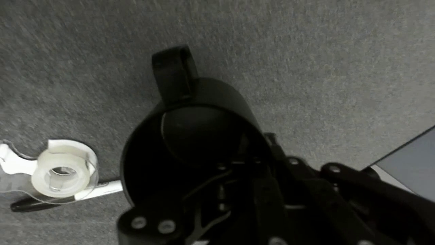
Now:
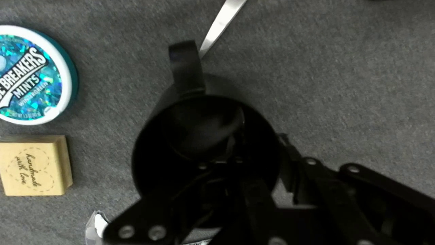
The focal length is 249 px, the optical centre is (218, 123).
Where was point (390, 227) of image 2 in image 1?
on the gripper
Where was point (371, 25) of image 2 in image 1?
out of view
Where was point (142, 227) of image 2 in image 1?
on the gripper
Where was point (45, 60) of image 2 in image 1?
out of view
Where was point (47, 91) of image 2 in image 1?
out of view
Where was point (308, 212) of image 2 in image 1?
on the gripper
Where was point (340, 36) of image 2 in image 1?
out of view
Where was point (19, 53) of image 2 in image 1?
out of view
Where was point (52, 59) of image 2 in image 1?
out of view
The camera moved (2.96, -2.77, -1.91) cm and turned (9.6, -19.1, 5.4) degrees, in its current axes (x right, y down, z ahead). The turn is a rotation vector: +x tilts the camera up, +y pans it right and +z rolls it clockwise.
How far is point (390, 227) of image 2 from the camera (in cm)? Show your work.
Same point in image 1: it moves with the camera, so can't triangulate
Depth ~ 10.7 cm
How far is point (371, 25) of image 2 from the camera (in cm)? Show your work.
Same point in image 1: out of view, so can't triangulate
Depth ~ 22.7 cm
